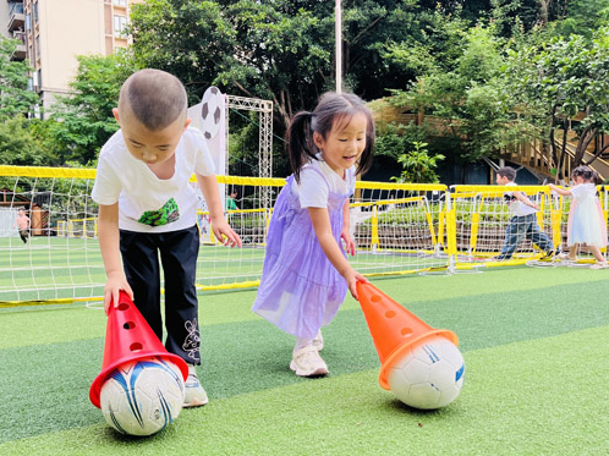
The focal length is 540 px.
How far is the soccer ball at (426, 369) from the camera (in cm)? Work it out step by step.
Endpoints: (388, 374), (464, 374)
Physical span ≈ 28.8 cm
Span in the image = 464 − 388 = 76 px
Depth = focal length × physical span ÷ span in the image = 540 × 28.8 ÷ 76 = 204.6 cm
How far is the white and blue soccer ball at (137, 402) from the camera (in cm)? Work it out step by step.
Endpoints: (100, 398), (184, 398)
Physical span ≈ 28.4 cm
Span in the image = 184 − 100 = 84 px
Depth = focal length × physical span ÷ span in the image = 540 × 28.4 ÷ 84 = 182.6 cm
